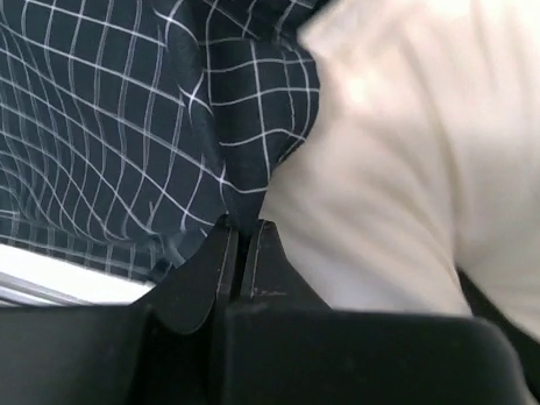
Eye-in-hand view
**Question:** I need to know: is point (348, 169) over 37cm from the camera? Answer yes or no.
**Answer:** no

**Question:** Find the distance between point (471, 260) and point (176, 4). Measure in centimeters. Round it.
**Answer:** 15cm

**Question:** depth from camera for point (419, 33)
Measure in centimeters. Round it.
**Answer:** Close to 17cm.

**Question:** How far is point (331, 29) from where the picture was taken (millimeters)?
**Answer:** Approximately 175mm.

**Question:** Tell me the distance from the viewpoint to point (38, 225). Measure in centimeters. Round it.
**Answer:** Roughly 26cm.

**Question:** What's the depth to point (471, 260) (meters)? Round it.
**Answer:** I'd say 0.18m.

